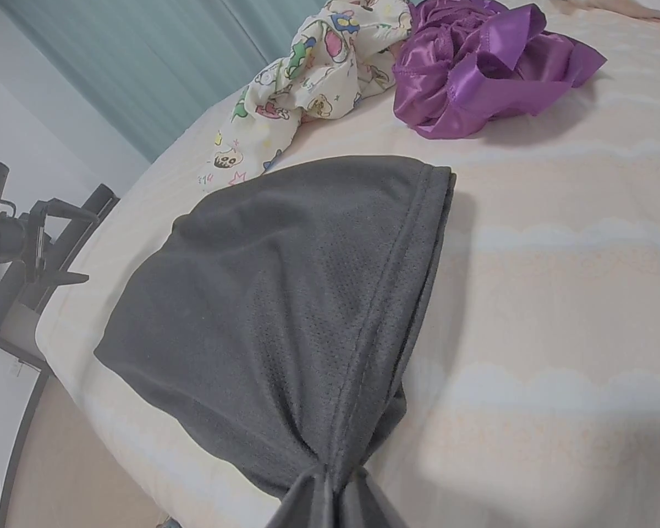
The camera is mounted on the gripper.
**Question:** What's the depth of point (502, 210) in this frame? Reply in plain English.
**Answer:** Point (502, 210) appears at a camera distance of 14.3 cm.

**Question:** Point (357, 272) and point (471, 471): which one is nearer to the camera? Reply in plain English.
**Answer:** Weighing point (357, 272) against point (471, 471) for camera distance, the nearer is point (471, 471).

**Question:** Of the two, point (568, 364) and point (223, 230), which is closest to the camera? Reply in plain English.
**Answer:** Looking at point (568, 364) and point (223, 230), what sits nearer the lens is point (568, 364).

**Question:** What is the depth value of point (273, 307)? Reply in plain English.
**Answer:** Along the camera's viewing axis, point (273, 307) is 13.3 cm out.

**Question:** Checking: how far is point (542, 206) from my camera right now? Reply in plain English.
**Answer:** Seen from the camera, point (542, 206) lies at a depth of 13.3 cm.

